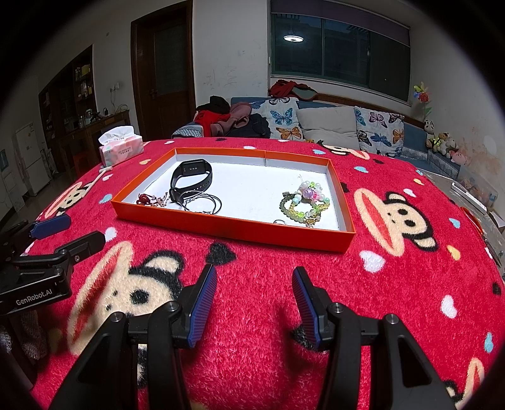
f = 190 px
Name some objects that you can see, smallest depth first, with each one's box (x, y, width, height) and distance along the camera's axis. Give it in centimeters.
1. black smart watch: [169, 159, 43, 44]; 30.9 cm
2. pink tissue pack: [99, 126, 45, 41]; 38.9 cm
3. butterfly print pillow: [354, 107, 50, 50]; 141.9 cm
4. beige cushion: [297, 106, 62, 44]; 152.7 cm
5. butterfly print pillow: [251, 97, 52, 44]; 155.0 cm

